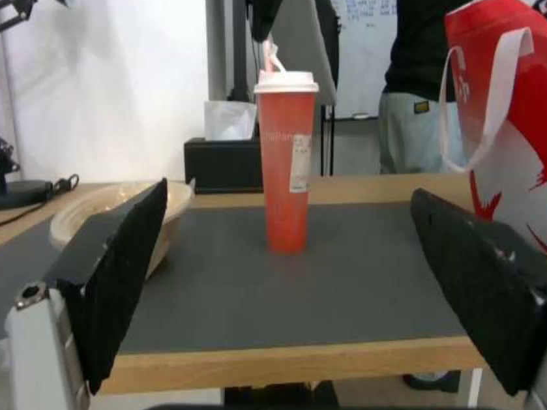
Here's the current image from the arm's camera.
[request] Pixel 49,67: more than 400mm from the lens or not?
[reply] Yep.
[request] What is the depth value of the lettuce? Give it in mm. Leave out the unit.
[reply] Can't see any lettuce.
